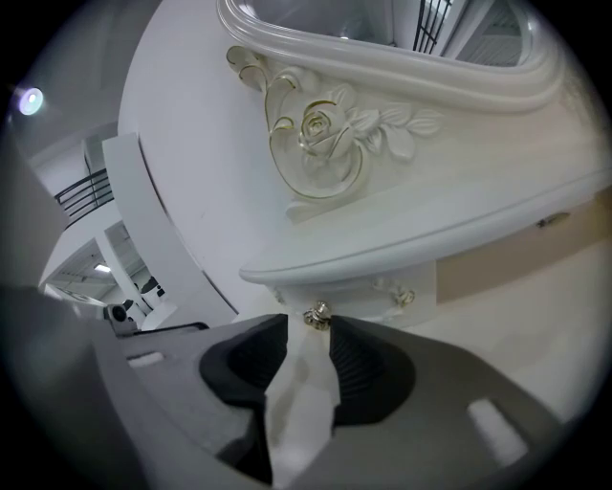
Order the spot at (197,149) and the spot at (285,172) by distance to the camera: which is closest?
The spot at (285,172)

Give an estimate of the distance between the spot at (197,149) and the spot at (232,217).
22.8 centimeters

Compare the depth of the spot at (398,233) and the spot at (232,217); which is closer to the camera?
The spot at (398,233)

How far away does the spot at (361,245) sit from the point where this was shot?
7.0 centimeters

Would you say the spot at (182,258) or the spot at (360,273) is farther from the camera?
The spot at (182,258)

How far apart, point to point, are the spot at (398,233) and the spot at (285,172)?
18.0 centimeters

